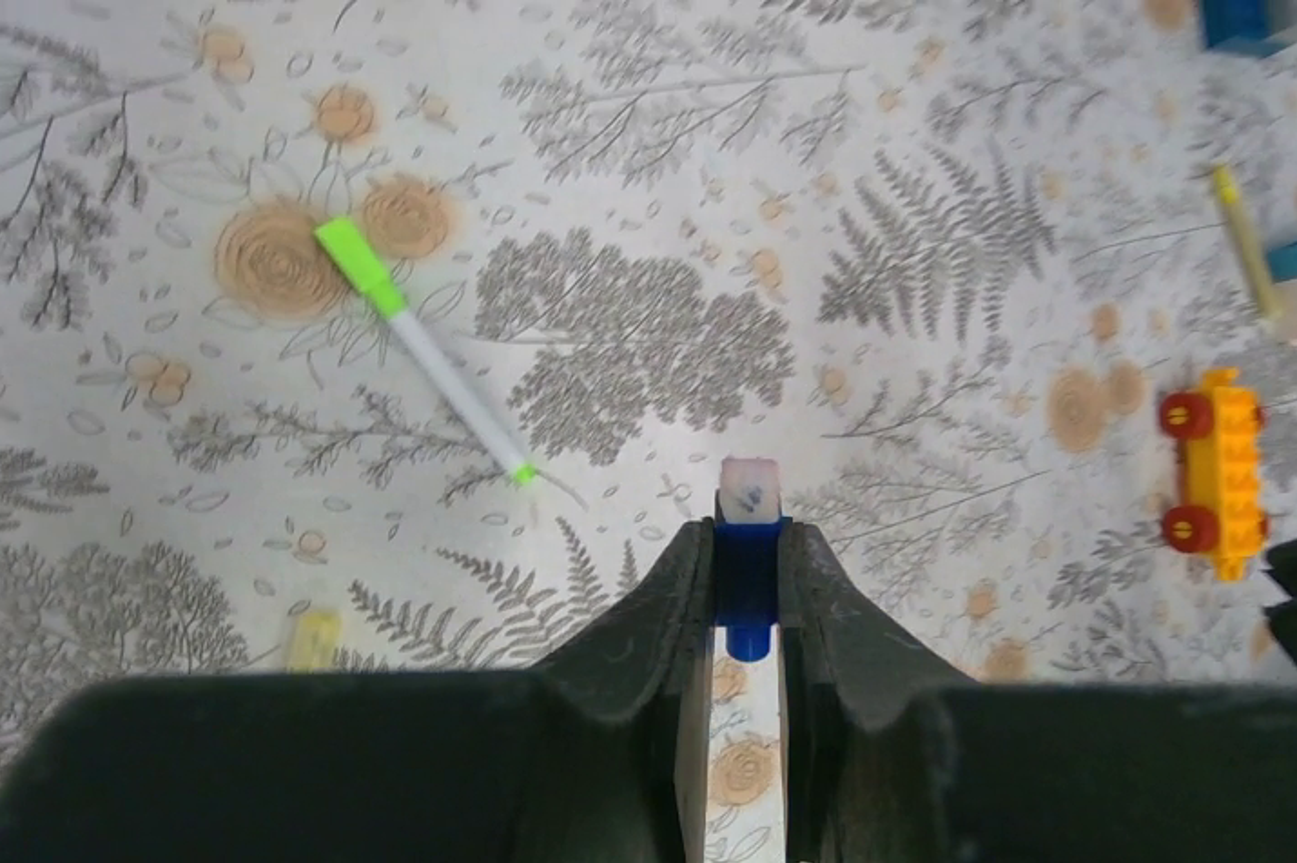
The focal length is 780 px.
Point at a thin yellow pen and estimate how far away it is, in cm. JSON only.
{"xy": [1241, 236], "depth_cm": 48.6}
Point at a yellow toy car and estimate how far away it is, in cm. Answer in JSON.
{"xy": [1214, 468], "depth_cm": 43.1}
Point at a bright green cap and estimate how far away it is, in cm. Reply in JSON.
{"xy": [363, 269], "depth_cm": 25.6}
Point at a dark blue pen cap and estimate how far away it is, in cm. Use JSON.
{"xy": [748, 577], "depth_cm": 13.5}
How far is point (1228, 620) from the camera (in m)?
0.471
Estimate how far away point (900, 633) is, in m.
0.089
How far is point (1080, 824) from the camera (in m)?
0.030
